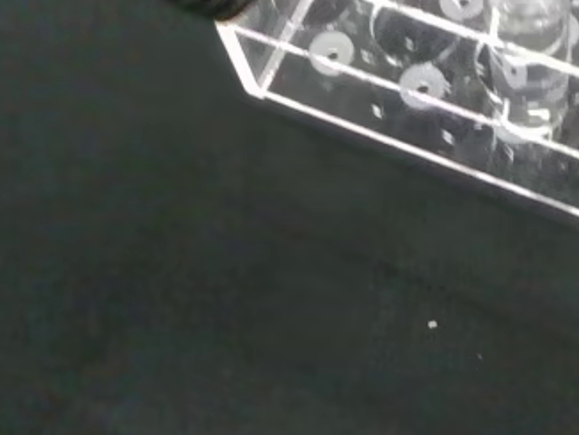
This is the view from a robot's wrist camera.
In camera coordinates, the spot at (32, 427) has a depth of 24.8cm.
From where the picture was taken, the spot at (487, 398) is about 23.6cm away.
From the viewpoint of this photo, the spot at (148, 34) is 27.8cm away.
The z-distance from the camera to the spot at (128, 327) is 25.3cm.
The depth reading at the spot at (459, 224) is 25.0cm.
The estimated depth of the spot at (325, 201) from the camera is 25.6cm.
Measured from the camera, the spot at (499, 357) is 23.8cm away.
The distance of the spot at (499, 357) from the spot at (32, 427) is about 10.5cm.
